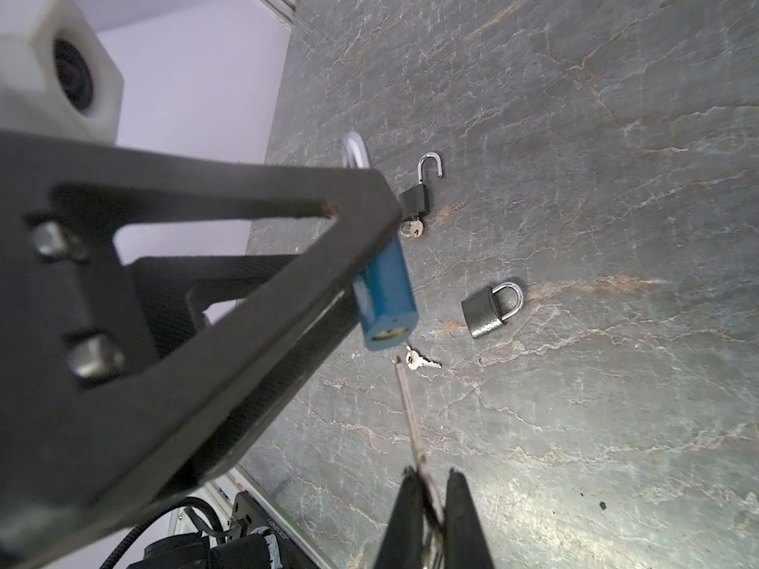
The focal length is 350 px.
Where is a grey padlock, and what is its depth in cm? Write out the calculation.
Pixel: (482, 315)
Edges: (484, 288), (503, 325)
Size in the image = √((503 - 484)² + (325 - 288)²) = 42 px
Actual size ≈ 3.1 cm
Depth = focal length × actual size / size in the image = 350 × 3.1 / 42 = 25.8 cm
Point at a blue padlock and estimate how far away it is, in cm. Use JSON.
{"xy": [381, 286], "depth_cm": 9.0}
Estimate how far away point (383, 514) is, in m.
0.327
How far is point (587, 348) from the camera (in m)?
0.238
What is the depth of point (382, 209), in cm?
8.7
